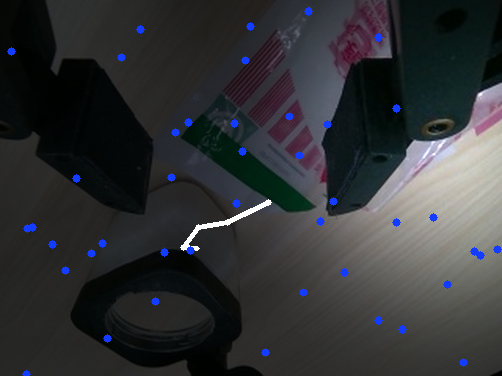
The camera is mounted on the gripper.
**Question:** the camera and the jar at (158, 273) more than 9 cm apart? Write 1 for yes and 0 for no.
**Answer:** 1

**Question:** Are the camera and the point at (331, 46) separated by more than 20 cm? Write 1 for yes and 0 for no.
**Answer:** 0

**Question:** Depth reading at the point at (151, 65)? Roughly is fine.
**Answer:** It's roughly 18 cm from the lens.

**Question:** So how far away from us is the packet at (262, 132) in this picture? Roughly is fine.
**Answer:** Its depth is about 14 cm.

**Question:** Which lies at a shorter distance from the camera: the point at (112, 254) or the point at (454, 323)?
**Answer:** Going with the point at (112, 254).

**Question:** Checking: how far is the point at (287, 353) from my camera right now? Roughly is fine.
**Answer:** Roughly 37 cm from the viewpoint.

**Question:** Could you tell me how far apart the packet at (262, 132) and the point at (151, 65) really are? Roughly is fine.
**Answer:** Roughly 9 cm.

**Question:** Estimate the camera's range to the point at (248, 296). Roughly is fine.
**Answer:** Estimated at 31 cm.

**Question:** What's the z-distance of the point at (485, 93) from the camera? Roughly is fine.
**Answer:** Looks like 15 cm.

